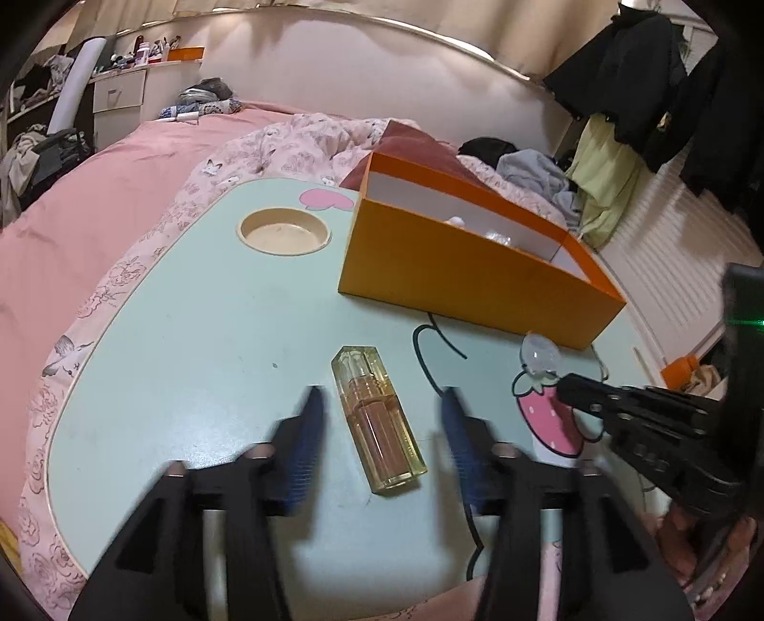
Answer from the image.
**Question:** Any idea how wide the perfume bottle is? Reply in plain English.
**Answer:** A gripper closing on the perfume bottle needs an opening of about 0.025 m.

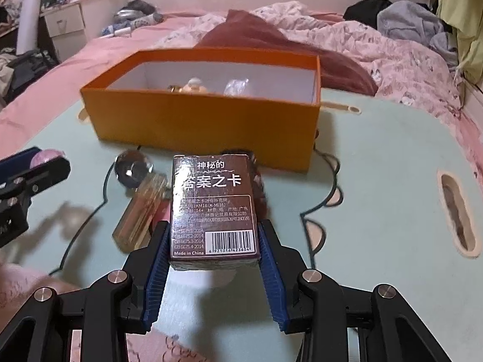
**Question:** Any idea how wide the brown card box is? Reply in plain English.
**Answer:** A gripper closing on the brown card box needs an opening of about 0.039 m.

